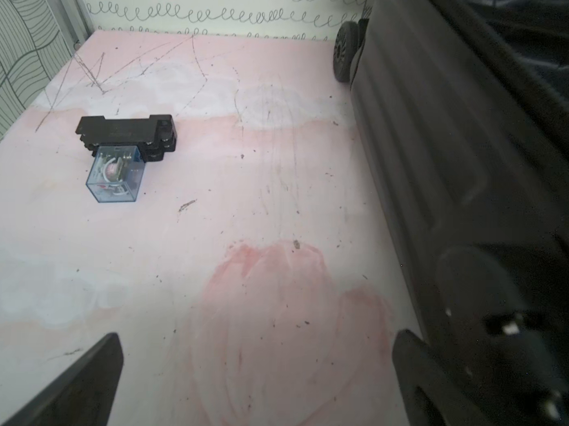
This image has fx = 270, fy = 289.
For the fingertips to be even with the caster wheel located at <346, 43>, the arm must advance 24.1 centimeters.
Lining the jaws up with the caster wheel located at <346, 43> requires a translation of 8.5 centimeters right and 9.0 centimeters up.
